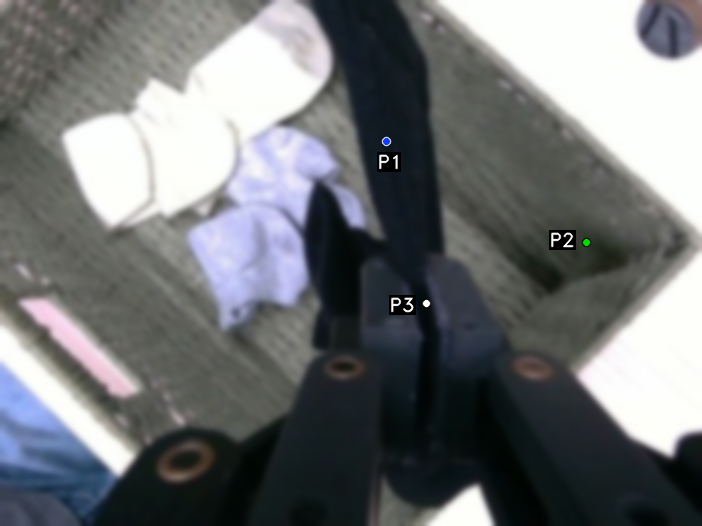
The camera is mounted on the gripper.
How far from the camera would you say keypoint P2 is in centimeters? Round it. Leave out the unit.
30
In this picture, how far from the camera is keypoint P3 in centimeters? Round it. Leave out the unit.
10
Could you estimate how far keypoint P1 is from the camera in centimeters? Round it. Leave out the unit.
9
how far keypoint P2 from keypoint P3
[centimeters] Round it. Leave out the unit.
25
